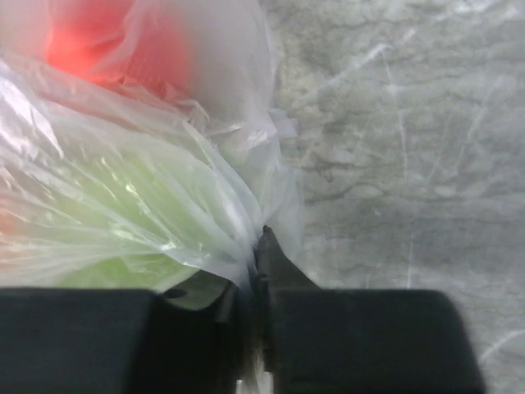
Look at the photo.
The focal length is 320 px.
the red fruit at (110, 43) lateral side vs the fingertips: Left.
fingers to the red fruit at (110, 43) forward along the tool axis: 11 centimeters.
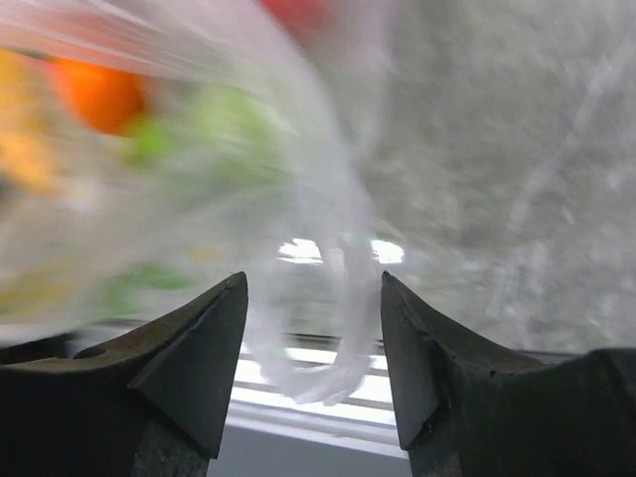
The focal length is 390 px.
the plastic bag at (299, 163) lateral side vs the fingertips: Left.
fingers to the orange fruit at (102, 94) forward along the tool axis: 16 centimeters.
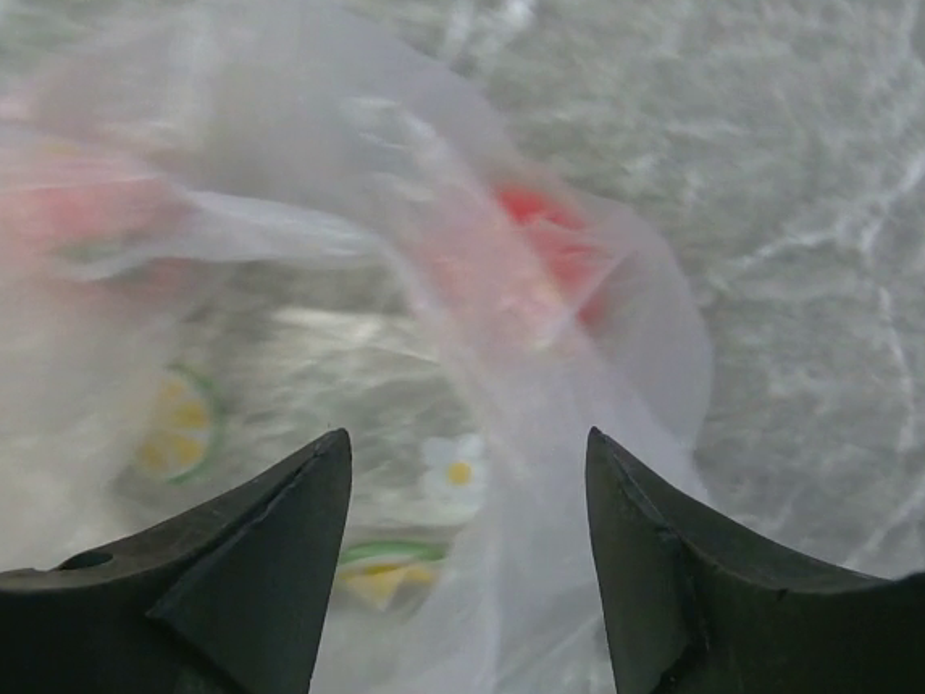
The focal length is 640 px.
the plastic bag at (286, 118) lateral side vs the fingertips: Left.
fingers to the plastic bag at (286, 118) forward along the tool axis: 23 centimeters.
